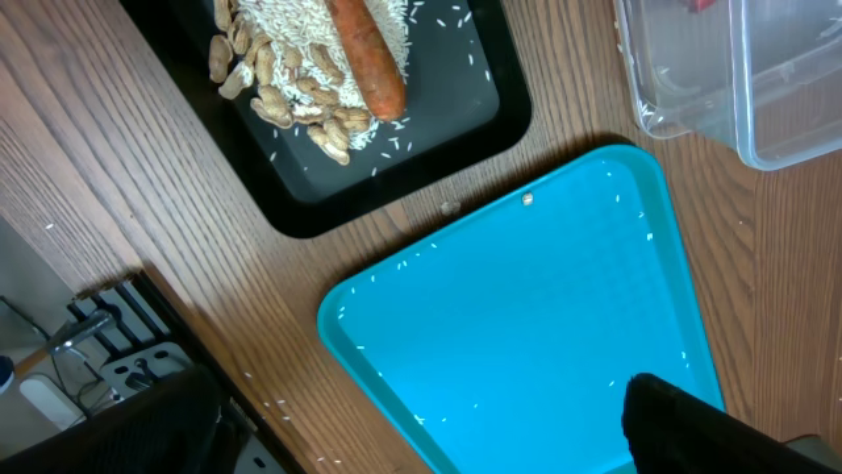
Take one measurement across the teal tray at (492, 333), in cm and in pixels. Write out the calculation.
Real size ≈ 30.8 cm
Edge pixels: (394, 424), (688, 271)
Size in the image = √((688 − 394)² + (424 − 271)²) = 331 px
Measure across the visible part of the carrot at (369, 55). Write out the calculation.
Real size ≈ 2.4 cm
Edge pixels: (350, 64), (387, 48)
Size in the image = √((387 − 350)² + (64 − 48)²) = 40 px
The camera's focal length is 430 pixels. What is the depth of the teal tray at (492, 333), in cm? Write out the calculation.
Depth = focal length × real size ÷ size in the image = 430 × 30.8 ÷ 331 = 40.0 cm
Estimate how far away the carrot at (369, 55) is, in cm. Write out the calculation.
Depth = focal length × real size ÷ size in the image = 430 × 2.4 ÷ 40 = 25.8 cm
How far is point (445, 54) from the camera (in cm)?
28.1
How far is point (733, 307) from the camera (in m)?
0.41
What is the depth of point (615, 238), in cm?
36.1
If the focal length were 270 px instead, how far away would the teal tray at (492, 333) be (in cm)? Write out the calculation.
Depth = focal length × real size ÷ size in the image = 270 × 30.8 ÷ 331 = 25.1 cm
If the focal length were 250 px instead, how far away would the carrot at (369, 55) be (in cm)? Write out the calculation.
Depth = focal length × real size ÷ size in the image = 250 × 2.4 ÷ 40 = 15.0 cm
